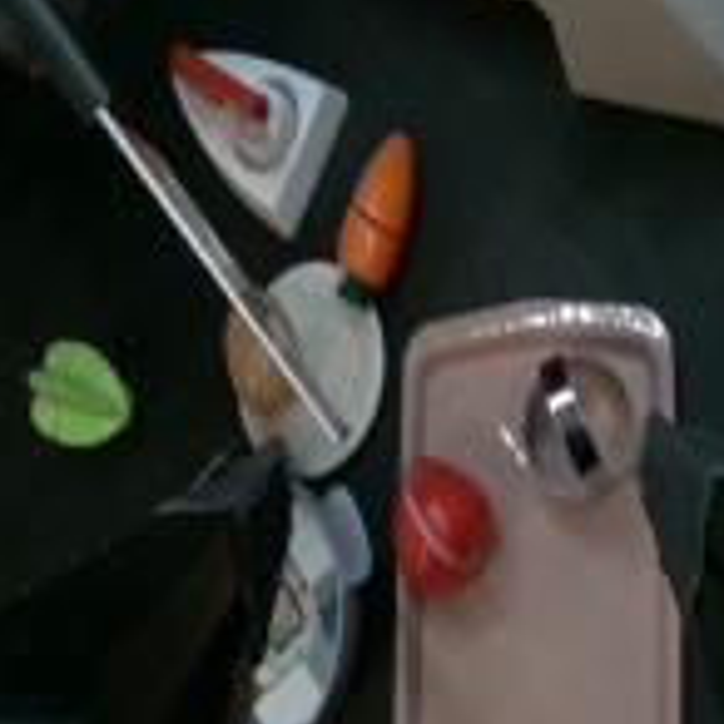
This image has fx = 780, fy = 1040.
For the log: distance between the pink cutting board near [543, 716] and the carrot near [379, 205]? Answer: 228 mm
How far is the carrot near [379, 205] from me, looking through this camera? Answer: 450 mm
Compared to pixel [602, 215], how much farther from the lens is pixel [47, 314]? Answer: 175 mm
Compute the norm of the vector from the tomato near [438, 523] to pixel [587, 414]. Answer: 84 mm
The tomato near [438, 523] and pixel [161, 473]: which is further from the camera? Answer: Pixel [161, 473]
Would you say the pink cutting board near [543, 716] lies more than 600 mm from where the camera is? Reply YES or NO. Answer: NO
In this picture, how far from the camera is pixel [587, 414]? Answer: 367 mm
